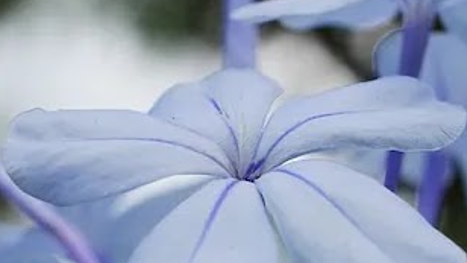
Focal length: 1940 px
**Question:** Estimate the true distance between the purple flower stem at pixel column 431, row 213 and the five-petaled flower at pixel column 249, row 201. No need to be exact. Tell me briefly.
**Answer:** Just about 4 cm.

